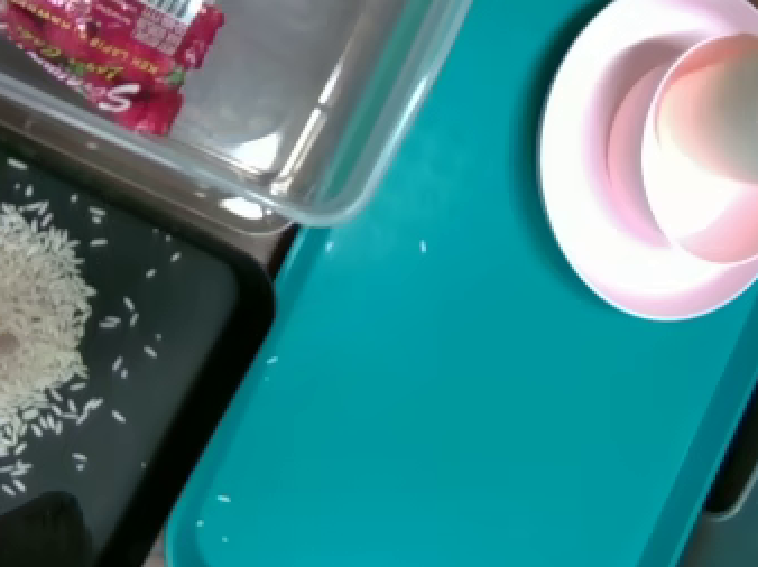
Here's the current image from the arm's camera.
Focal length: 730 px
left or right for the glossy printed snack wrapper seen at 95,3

Left.

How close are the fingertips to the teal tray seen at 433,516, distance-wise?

Approximately 32.0 cm.

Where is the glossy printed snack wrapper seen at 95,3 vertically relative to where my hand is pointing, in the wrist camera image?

4.5 cm up.

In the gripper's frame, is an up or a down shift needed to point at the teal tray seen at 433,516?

Down.

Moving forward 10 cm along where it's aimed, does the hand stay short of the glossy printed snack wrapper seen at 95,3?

Yes.

